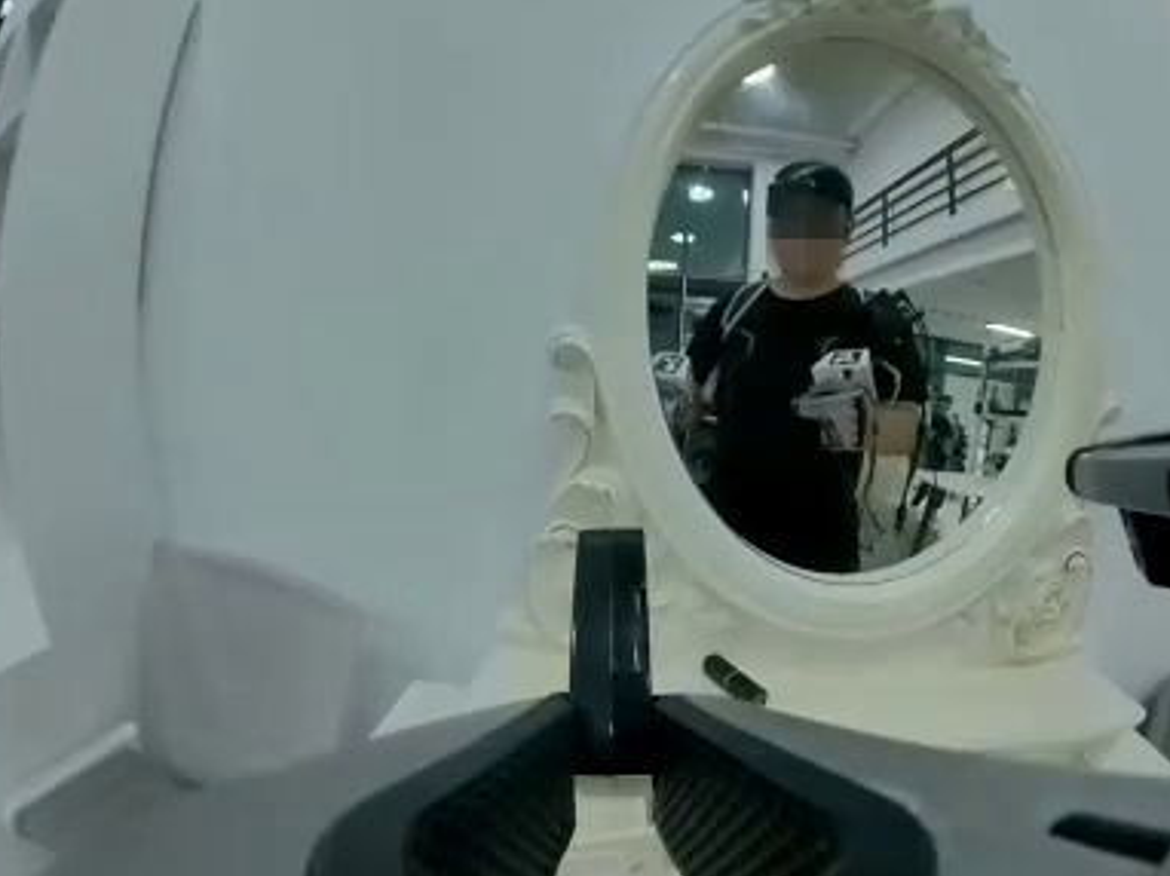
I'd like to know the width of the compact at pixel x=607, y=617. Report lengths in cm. Close to 1.9 cm.
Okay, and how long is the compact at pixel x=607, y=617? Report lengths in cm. I'd put the compact at pixel x=607, y=617 at 6.4 cm.
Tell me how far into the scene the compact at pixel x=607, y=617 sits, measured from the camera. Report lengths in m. 0.117 m, roughly.
